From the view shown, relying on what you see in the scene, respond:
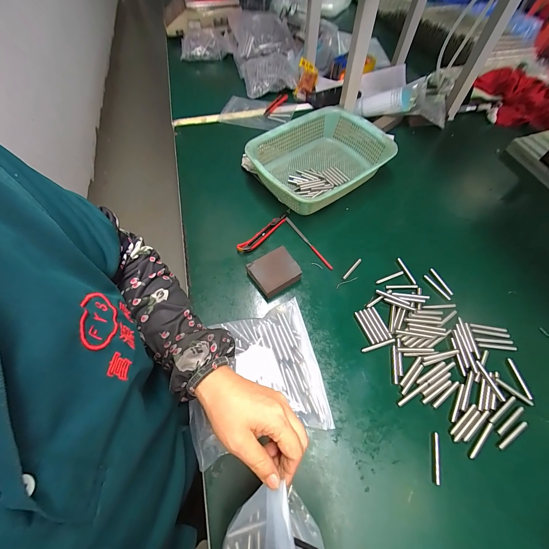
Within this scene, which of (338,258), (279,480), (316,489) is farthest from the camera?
(338,258)

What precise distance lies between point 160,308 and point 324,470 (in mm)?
298

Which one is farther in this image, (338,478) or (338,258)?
(338,258)

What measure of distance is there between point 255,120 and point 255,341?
0.67 metres

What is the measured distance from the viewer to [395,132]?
0.77 m

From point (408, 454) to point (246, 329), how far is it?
0.28 metres

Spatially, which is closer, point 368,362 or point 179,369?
point 179,369

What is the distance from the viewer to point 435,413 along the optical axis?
37.9 cm

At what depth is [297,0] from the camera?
1285 mm

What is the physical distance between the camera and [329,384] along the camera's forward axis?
39.9cm

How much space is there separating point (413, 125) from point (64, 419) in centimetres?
94.1

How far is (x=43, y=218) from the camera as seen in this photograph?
175 millimetres

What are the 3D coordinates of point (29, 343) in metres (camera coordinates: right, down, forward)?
(-0.130, 0.037, 0.140)

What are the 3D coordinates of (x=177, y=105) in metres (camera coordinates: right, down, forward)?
(-0.427, -0.744, 1.155)

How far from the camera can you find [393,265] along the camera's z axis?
50.9 centimetres

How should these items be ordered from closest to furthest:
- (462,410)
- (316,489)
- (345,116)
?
(316,489) → (462,410) → (345,116)

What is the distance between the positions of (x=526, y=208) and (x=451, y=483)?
660mm

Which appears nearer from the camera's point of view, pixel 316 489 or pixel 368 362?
pixel 316 489

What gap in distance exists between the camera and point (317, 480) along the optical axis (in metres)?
0.34

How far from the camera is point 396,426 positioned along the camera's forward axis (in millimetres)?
371

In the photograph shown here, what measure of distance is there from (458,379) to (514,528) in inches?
6.72

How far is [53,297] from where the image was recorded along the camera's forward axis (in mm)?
160

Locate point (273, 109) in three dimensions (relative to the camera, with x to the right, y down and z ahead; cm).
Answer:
(-0.3, -49.4, 78.7)
